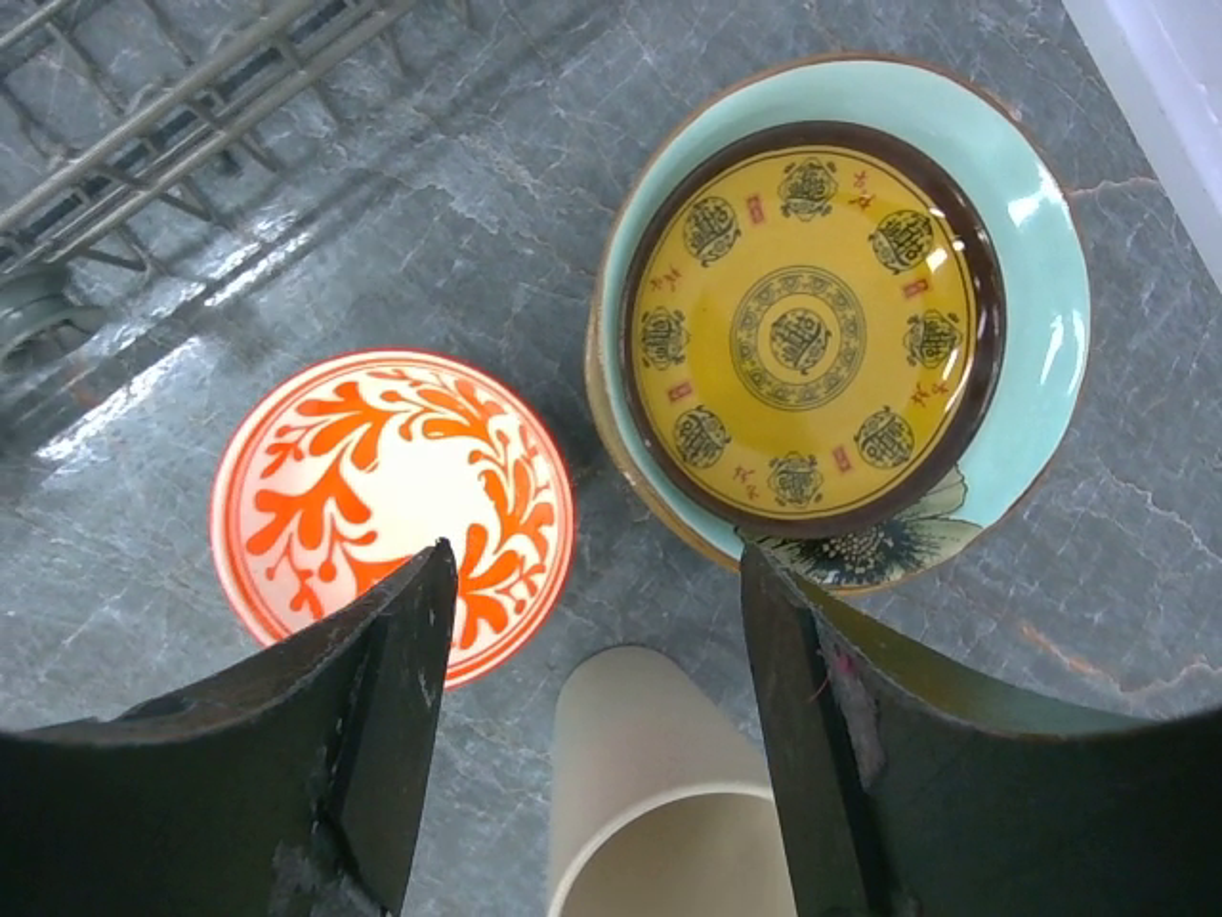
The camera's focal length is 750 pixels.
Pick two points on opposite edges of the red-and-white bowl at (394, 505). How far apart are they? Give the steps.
Actual size ~ 11.4 cm
Edge pixels: (218, 470), (572, 551)
Size in the image = sqrt((572 - 218)**2 + (551 - 470)**2) = 363 px
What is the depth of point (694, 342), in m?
0.280
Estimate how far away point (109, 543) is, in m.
0.283
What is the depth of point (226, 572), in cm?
23.4
